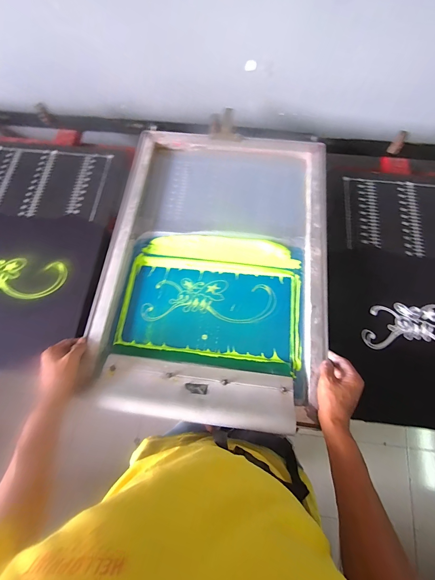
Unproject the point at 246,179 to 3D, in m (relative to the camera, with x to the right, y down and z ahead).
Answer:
(0.072, -0.279, 0.711)

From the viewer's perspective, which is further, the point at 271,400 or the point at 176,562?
the point at 271,400

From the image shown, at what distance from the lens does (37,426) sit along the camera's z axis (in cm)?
43.1

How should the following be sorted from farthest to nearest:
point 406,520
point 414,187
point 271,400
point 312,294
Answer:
point 406,520, point 414,187, point 312,294, point 271,400

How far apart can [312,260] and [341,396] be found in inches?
10.88

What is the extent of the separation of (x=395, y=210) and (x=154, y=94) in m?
0.754

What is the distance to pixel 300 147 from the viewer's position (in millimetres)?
701

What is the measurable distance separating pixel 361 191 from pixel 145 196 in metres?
0.536

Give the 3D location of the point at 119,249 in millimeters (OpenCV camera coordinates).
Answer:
(-215, -89, 617)

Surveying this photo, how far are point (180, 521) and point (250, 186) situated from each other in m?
0.663

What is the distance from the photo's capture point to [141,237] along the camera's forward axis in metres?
0.647

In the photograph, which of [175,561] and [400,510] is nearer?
[175,561]

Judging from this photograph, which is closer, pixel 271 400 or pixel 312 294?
pixel 271 400

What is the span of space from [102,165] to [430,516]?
5.595ft

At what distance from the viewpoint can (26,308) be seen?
727 millimetres

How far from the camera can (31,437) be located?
16.64 inches

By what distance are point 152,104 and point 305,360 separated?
0.862 m

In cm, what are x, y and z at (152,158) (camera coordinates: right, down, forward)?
(-16.3, -32.8, 70.0)

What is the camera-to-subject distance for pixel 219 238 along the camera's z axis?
0.642 m

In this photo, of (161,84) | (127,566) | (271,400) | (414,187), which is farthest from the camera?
(161,84)

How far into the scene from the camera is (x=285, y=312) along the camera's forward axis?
1.903 ft

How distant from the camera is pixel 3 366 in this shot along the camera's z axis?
0.723m

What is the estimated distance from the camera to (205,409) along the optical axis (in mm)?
472
